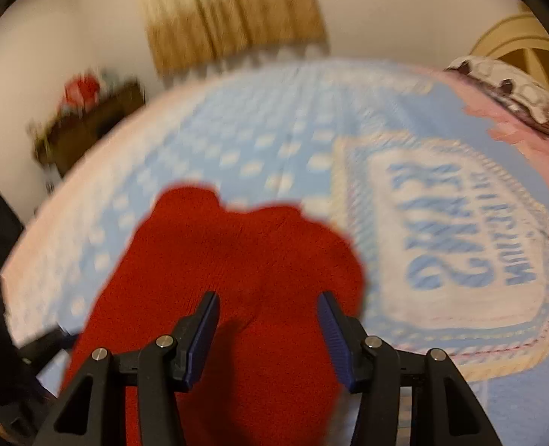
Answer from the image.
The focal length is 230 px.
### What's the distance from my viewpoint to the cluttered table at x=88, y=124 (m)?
1.310 m

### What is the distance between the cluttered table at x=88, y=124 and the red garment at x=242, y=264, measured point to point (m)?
2.068 m

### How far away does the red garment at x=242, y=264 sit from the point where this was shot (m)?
0.160 m

